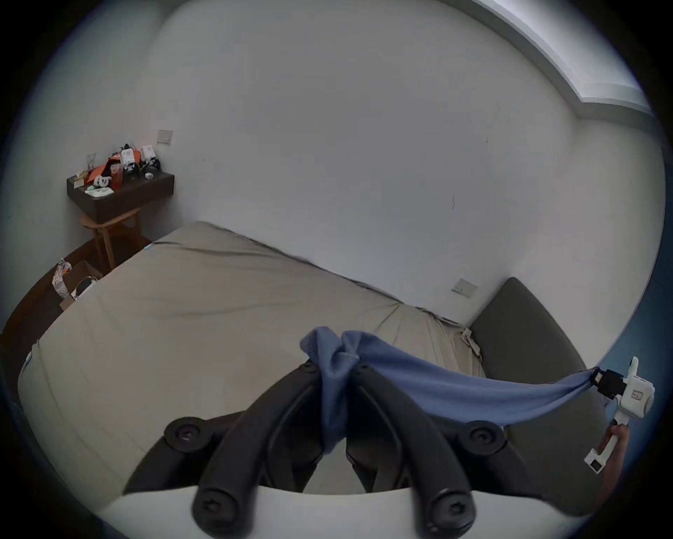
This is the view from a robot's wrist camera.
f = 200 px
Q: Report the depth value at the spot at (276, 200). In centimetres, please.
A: It's roughly 97.4 centimetres from the lens.
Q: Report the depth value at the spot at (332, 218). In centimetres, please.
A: Approximately 99.3 centimetres.
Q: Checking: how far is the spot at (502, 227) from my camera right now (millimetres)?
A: 870 millimetres, roughly.
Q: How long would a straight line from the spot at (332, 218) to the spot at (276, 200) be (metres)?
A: About 0.312 metres apart.
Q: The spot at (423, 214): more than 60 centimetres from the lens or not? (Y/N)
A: Y
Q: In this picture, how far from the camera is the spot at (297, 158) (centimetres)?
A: The spot at (297, 158) sits about 85.6 centimetres away.
